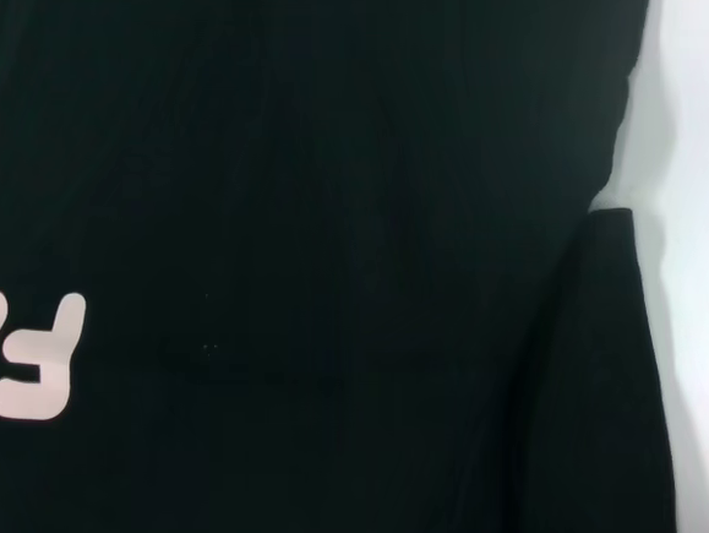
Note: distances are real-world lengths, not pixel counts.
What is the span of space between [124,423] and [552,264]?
14.9 centimetres

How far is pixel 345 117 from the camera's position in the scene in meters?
0.26

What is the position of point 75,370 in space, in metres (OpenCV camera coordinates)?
(-0.098, 0.037, 0.264)

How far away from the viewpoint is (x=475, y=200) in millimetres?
230

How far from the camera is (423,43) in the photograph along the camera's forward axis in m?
0.26

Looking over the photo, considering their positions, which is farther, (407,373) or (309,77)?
(309,77)

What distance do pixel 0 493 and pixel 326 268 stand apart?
0.14 m

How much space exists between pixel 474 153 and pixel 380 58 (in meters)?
0.05

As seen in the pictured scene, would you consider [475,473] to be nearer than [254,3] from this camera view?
Yes

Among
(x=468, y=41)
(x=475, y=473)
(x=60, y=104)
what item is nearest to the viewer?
(x=475, y=473)

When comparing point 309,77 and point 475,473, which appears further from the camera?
point 309,77

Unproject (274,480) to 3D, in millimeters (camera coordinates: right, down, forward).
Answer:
(-24, 65, 226)

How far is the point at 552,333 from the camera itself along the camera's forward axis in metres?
0.21

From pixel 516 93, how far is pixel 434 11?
46 millimetres

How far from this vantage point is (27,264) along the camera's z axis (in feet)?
0.94

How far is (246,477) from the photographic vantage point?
0.23 metres

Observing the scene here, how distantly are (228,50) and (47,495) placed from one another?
17.1 cm

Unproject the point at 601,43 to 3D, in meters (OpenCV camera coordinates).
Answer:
(0.077, -0.070, 0.232)

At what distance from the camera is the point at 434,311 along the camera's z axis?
0.734 feet

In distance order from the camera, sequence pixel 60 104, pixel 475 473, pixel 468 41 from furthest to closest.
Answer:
pixel 60 104
pixel 468 41
pixel 475 473

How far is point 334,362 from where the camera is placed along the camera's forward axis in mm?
231

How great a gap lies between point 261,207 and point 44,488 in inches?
4.69

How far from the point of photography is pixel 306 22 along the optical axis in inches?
10.92
